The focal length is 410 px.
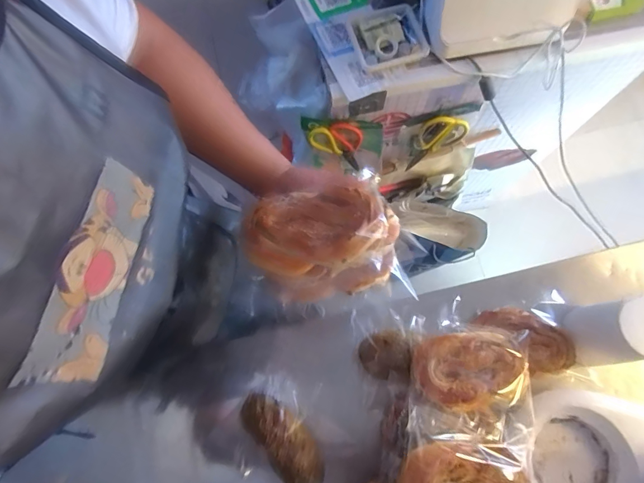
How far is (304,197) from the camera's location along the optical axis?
49.1cm

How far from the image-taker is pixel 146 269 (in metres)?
0.360

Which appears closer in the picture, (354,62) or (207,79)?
(207,79)

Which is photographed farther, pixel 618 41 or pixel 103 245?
pixel 618 41

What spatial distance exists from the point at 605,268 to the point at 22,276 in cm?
75.1

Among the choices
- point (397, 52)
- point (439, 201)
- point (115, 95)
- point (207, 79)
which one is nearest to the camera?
point (115, 95)

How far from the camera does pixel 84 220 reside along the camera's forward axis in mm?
279

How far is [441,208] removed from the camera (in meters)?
1.164

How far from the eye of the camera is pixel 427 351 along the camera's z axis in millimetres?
549

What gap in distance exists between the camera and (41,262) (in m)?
0.249

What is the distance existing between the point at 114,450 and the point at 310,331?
0.327 metres

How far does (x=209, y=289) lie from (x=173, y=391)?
228mm

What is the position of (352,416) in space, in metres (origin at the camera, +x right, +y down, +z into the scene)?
(0.046, 0.267, 0.617)

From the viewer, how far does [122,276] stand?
0.336 metres

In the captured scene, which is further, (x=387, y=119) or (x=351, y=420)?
(x=387, y=119)

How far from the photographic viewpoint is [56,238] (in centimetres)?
25.7

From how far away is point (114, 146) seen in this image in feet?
0.973

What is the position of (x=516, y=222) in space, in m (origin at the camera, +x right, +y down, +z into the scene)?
(0.884, -0.085, 1.842)

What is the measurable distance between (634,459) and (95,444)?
2.401ft

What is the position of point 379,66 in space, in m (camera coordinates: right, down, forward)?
(0.093, -0.286, 0.662)

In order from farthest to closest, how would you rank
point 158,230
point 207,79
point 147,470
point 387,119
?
point 387,119 → point 147,470 → point 207,79 → point 158,230

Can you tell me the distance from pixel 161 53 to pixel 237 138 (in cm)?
11.9

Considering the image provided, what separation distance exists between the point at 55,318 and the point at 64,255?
4.6 centimetres
